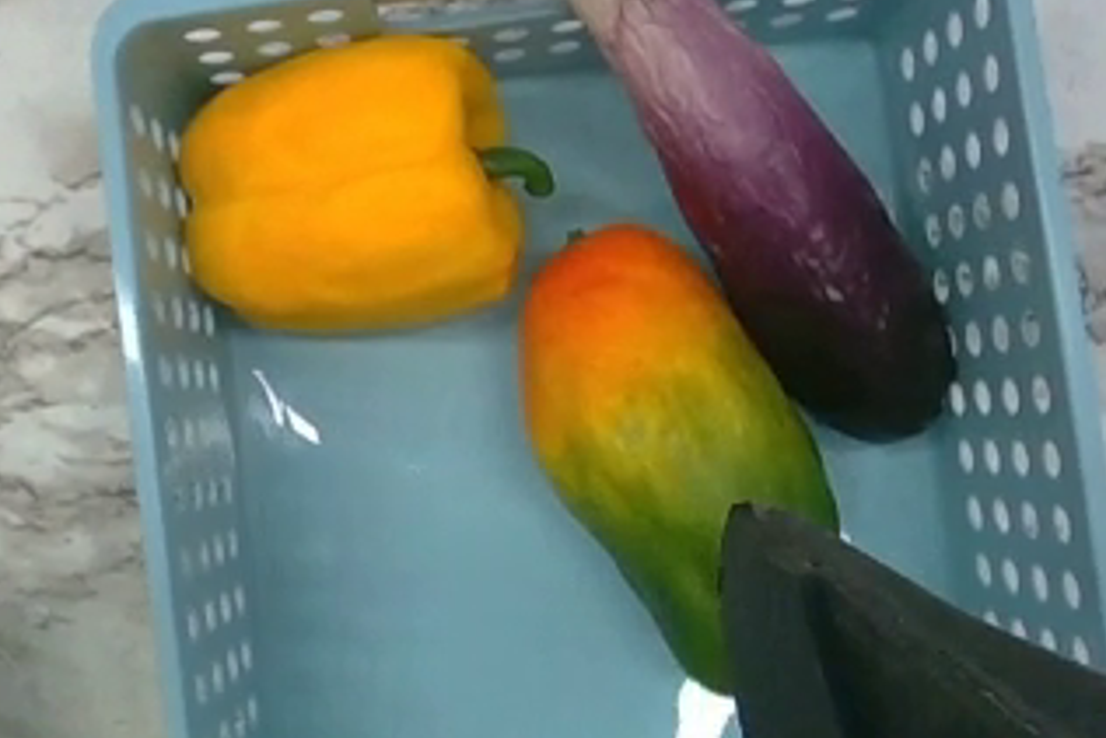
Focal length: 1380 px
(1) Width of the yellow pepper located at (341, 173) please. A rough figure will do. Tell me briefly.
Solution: Roughly 9 centimeters.
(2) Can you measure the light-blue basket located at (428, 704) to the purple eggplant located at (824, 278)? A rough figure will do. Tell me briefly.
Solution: Around 16 centimeters.
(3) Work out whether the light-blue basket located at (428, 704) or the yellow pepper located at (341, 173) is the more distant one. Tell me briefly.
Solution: The light-blue basket is farther.
